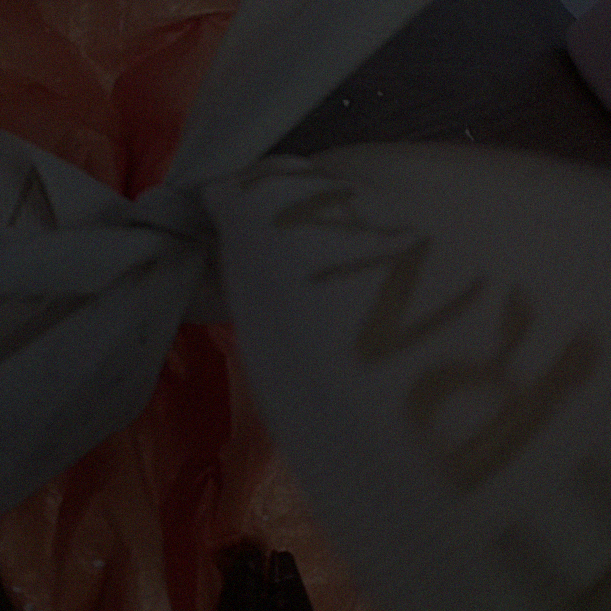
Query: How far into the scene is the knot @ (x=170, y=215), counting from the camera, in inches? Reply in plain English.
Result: The camera is 2.6 inches from the knot @ (x=170, y=215).
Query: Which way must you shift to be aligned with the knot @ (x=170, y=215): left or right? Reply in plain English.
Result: Pretty sure it's left.
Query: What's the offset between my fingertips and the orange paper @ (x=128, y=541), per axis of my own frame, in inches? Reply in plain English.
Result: I'd say 1.0 inches to the left, 0.8 inches up and 0.4 inches back.
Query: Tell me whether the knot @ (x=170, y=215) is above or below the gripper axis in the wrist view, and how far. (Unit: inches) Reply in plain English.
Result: Nudge it 3.0 inches up.
